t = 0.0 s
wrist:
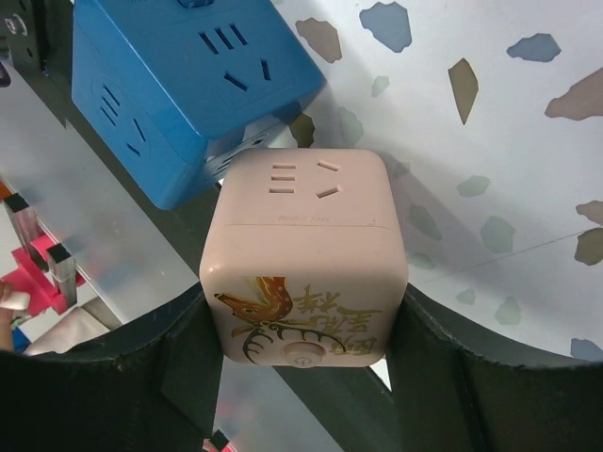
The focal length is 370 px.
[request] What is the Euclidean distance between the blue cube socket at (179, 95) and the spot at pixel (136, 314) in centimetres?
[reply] 50.0 cm.
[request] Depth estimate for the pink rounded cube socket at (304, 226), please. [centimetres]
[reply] 10.2 cm.
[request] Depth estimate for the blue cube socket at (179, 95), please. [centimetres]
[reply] 10.2 cm.
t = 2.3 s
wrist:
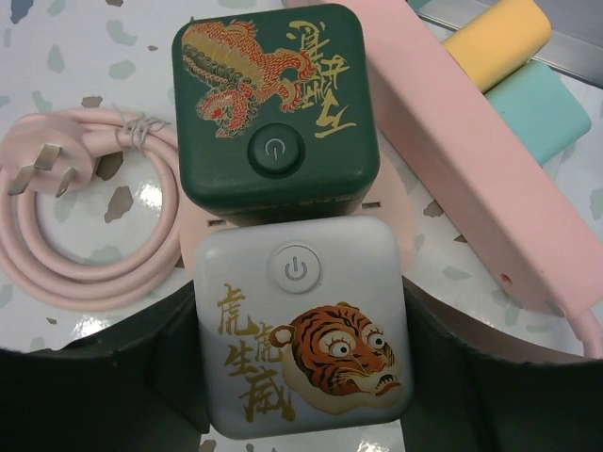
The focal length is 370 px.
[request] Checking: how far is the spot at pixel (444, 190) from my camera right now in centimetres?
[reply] 16.3 cm.
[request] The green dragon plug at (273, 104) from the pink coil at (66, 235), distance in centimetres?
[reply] 15.0 cm.
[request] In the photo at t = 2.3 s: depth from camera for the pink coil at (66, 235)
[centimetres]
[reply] 19.0 cm.
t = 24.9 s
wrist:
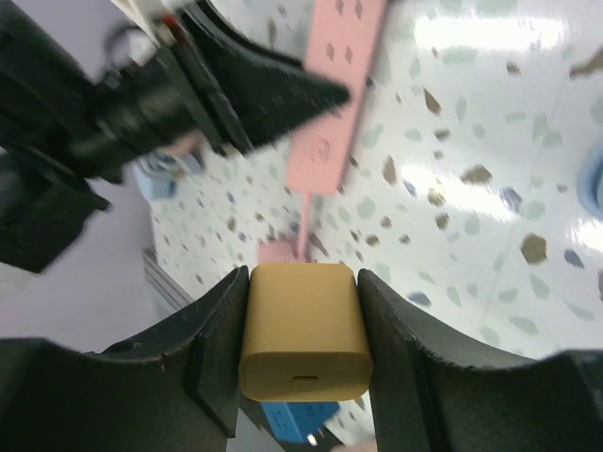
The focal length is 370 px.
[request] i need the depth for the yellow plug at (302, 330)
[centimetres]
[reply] 11.3 cm.
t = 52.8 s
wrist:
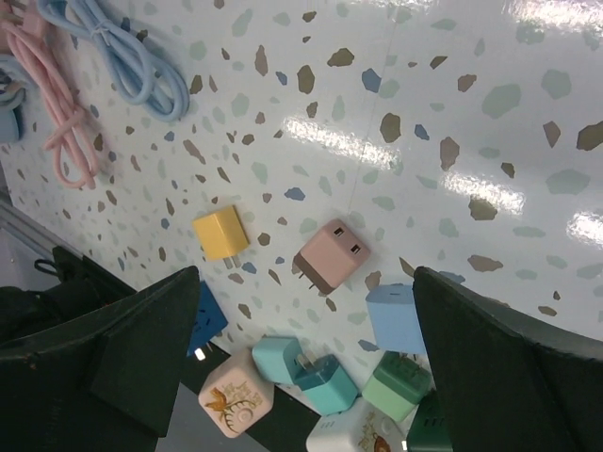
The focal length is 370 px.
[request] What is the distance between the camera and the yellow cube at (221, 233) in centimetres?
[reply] 33.1 cm.
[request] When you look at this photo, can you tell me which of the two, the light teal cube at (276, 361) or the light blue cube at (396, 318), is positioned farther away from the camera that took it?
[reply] The light teal cube.
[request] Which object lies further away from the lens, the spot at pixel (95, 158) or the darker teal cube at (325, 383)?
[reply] The spot at pixel (95, 158).
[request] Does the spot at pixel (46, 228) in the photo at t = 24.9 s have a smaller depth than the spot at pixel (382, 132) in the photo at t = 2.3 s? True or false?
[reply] False.
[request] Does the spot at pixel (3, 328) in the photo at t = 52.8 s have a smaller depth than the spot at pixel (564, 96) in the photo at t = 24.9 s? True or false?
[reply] False.
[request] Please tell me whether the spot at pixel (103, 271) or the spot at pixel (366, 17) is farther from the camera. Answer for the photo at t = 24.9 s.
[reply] The spot at pixel (103, 271).
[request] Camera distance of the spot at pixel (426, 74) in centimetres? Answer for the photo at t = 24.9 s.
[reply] 24.6 cm.
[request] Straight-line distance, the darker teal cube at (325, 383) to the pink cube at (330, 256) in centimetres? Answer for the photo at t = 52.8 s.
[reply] 13.0 cm.
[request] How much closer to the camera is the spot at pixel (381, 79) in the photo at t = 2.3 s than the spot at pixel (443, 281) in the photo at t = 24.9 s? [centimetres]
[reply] 12.9 cm.
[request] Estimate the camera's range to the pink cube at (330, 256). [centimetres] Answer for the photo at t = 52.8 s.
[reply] 27.7 cm.
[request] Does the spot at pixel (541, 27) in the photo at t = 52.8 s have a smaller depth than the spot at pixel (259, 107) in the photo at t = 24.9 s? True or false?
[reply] True.
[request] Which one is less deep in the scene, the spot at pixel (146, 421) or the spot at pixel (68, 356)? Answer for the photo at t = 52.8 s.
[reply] The spot at pixel (68, 356).
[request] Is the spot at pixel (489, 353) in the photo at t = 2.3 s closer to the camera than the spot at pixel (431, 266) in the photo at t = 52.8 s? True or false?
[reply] True.
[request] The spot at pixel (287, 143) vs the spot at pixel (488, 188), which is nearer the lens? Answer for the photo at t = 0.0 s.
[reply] The spot at pixel (488, 188).
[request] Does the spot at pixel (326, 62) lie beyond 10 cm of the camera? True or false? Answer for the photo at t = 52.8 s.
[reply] True.
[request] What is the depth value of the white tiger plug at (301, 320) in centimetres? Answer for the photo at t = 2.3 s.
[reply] 9.5 cm.
